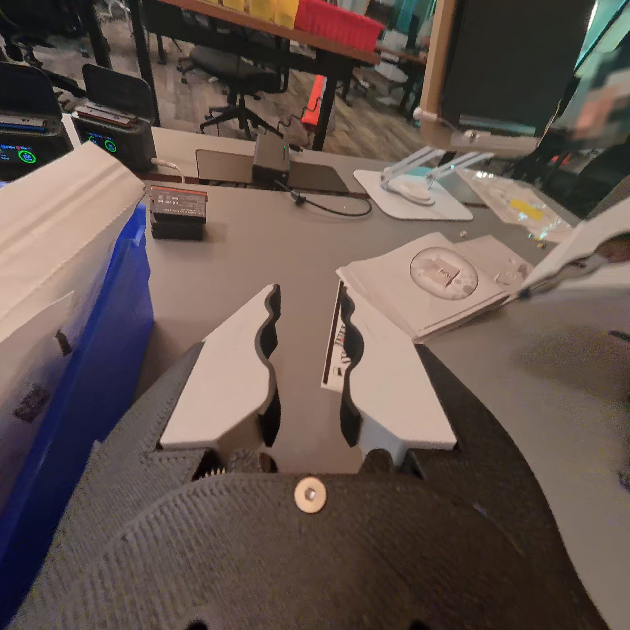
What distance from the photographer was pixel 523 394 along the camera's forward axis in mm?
281

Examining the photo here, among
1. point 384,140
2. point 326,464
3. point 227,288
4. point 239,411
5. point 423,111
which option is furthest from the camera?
point 384,140

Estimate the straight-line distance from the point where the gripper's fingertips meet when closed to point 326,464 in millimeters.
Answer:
131

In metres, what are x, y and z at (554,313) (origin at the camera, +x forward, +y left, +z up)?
(0.396, -0.359, 0.002)

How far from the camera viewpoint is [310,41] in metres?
1.21

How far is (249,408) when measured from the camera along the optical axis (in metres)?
0.07

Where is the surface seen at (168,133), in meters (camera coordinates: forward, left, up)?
(0.448, 0.248, 0.308)

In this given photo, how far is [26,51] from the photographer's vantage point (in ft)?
4.97

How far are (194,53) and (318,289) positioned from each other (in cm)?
230.9

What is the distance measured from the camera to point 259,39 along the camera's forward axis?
128.2 centimetres

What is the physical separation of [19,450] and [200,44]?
173.5 cm

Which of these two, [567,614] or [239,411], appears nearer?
[567,614]

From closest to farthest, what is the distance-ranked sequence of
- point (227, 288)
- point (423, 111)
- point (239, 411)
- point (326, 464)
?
point (239, 411) → point (326, 464) → point (227, 288) → point (423, 111)

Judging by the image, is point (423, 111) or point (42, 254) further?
point (423, 111)

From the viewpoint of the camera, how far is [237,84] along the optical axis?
69.17 inches

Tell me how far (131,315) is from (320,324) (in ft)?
0.53

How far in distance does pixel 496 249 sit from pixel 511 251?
0.04 meters

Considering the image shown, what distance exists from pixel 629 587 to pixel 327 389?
0.26 meters

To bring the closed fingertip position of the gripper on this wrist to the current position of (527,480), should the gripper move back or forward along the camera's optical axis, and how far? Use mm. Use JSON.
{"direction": "back", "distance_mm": 96}

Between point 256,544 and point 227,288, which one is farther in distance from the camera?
point 227,288

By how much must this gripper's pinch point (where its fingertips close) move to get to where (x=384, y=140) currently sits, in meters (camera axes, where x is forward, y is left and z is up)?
(2.959, -0.813, 2.039)

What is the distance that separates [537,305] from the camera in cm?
39.7

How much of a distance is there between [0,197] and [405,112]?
5444mm

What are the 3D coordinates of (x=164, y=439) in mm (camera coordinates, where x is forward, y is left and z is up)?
(63, 36, -30)

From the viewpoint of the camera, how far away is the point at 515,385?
28.7 cm

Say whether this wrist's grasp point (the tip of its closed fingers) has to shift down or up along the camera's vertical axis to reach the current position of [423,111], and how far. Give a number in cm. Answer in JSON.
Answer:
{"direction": "up", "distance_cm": 22.2}

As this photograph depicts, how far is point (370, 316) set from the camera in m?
0.11
